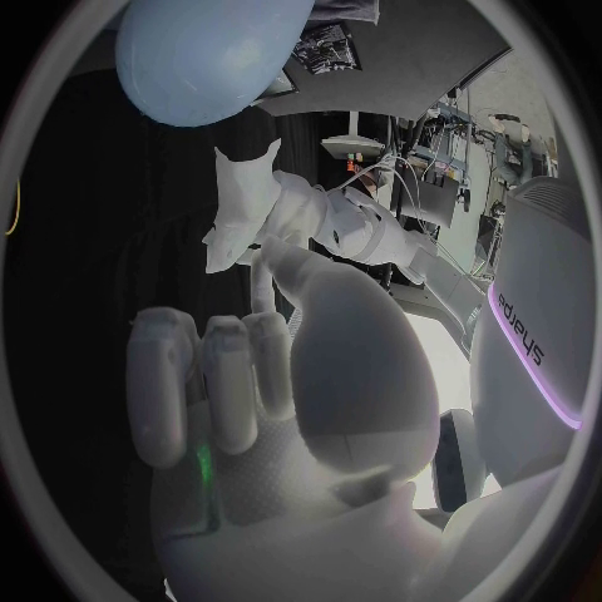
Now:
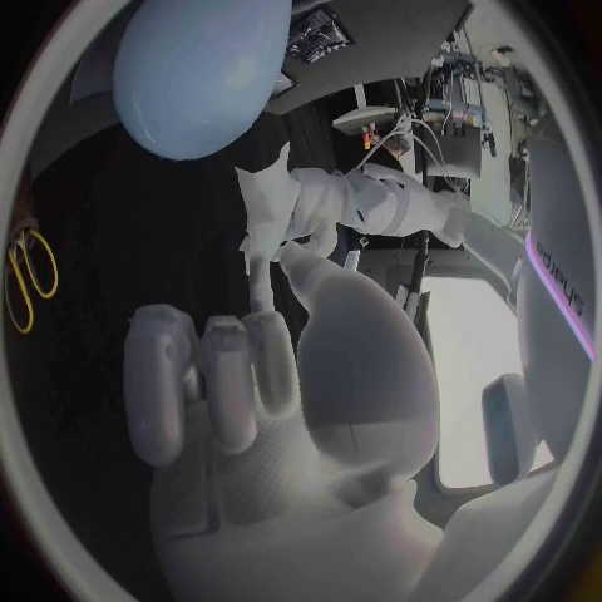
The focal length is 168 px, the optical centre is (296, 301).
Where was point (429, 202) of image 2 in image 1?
[401, 238]
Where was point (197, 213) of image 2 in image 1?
[169, 189]
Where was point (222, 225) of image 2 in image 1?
[192, 208]
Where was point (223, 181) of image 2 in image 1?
[203, 164]
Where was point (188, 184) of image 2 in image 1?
[167, 156]
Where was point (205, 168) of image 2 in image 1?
[187, 145]
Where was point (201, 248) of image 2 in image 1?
[166, 227]
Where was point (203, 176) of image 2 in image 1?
[184, 152]
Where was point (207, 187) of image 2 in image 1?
[185, 165]
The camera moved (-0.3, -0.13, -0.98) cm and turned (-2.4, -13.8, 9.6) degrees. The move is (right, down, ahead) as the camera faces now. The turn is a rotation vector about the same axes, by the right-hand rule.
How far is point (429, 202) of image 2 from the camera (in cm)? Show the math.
Same point in image 1: (401, 238)
Lens distortion: too large to triangulate
Depth by eye: about 26.2 cm
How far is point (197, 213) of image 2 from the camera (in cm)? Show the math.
Same point in image 1: (169, 189)
Lens distortion: too large to triangulate
Depth by eye: about 60.1 cm
